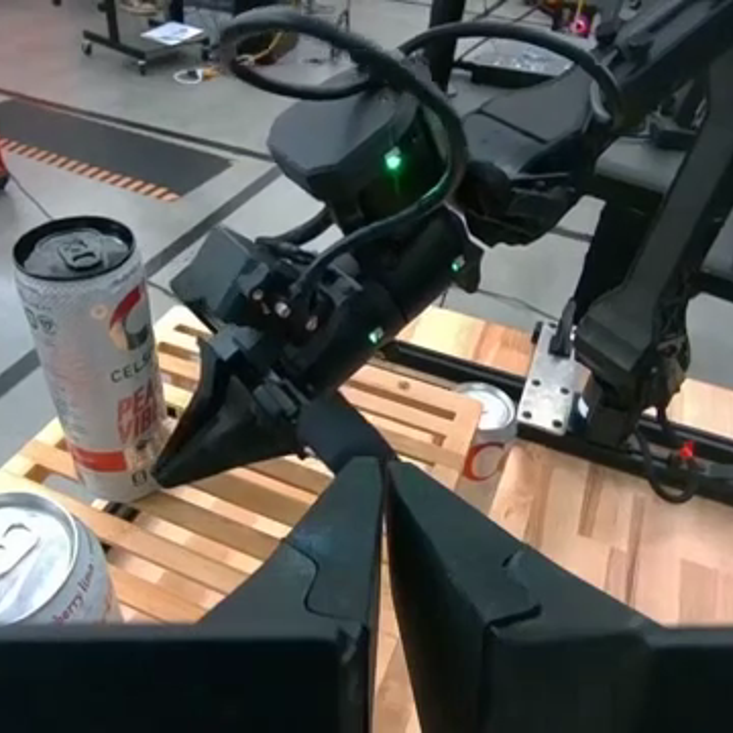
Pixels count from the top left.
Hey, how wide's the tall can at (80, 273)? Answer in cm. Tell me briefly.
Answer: Probably around 5.2cm.
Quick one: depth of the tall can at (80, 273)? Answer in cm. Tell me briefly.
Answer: 28.9cm, roughly.
